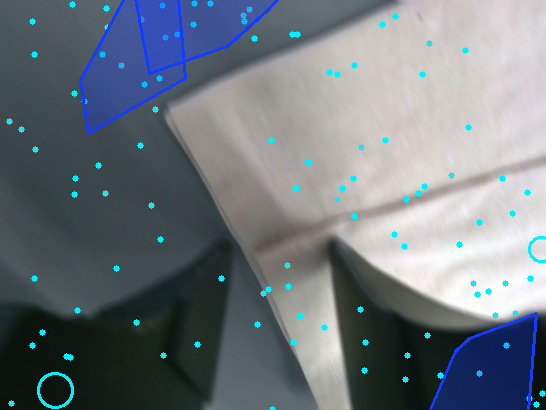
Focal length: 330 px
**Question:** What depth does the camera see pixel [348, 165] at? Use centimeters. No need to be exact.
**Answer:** Approx. 14 cm

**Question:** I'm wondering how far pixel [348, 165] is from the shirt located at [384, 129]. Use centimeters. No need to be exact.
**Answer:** Approx. 2 cm

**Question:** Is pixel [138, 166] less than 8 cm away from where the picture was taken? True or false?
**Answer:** False

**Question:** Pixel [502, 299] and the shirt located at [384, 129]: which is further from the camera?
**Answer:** Pixel [502, 299]

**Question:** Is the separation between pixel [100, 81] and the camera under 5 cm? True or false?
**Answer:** False

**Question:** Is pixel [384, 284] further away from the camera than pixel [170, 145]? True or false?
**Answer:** False

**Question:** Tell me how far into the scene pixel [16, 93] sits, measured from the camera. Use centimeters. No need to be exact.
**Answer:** Approx. 12 cm

